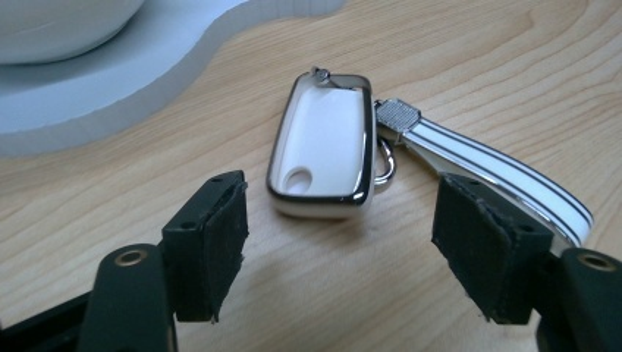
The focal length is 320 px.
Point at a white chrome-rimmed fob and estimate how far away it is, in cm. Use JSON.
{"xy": [320, 179], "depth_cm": 12.0}
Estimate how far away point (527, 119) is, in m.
0.156
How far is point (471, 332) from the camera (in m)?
0.107
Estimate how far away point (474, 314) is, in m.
0.110
